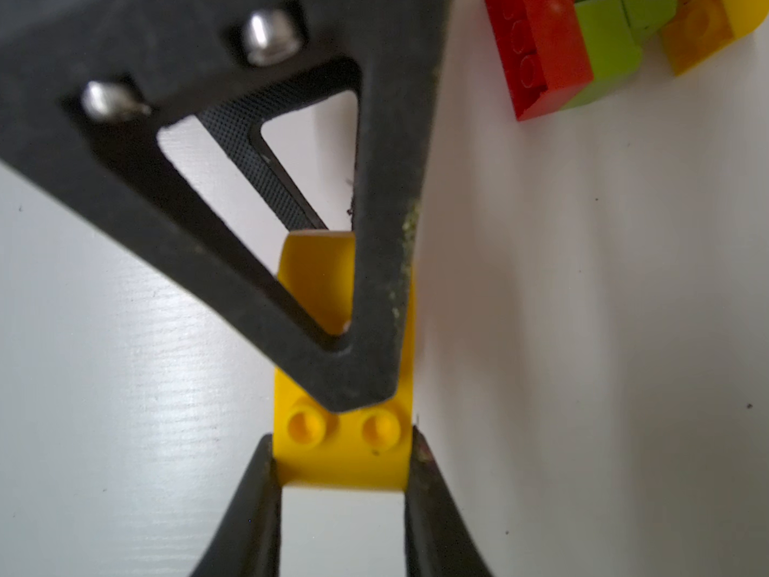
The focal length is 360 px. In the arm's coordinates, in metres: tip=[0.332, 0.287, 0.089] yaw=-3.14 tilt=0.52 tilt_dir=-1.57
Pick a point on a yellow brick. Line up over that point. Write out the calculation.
Yellow brick: at (342, 462)
Where the gripper would land: (339, 462)
Error right in the image ≈ 0.000 m
Error up in the image ≈ 0.005 m
Image right, in the arm's axes = (cos(yaw), sin(yaw)) = (cos(-3.14), sin(-3.14)) = (-1.000, -0.002)
Image up, in the arm's axes = (-sin(yaw), cos(yaw)) = (0.002, -1.000)
Move = error right × image right + error up × image up = 0.000 × (-1.000, -0.002) + 0.005 × (0.002, -1.000) = (0.000, -0.005) m
New position = tip + move = (0.332, 0.287) + (0.000, -0.005) = (0.332, 0.282) m
Distance to move = √(0.000² + (-0.005)²) = 0.005 m
Lined up before moving (within 0.02 m)? 0.005 < 0.02, so yes
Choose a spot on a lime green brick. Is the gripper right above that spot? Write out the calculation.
Lime green brick: at (609, 46)
Where the gripper would land: (339, 462)
Error right in the image ≈ 0.112 m
Error up in the image ≈ 0.137 m
Image right, in the arm's axes = (cos(yaw), sin(yaw)) = (cos(-3.14), sin(-3.14)) = (-1.000, -0.002)
Image up, in the arm's axes = (-sin(yaw), cos(yaw)) = (0.002, -1.000)
Move = error right × image right + error up × image up = 0.112 × (-1.000, -0.002) + 0.137 × (0.002, -1.000) = (-0.112, -0.137) m
New position = tip + move = (0.332, 0.287) + (-0.112, -0.137) = (0.220, 0.150) m
Distance to move = √((-0.112)² + (-0.137)²) = 0.177 m
Lined up (within 0.02 m)? 0.177 ≥ 0.02, so no
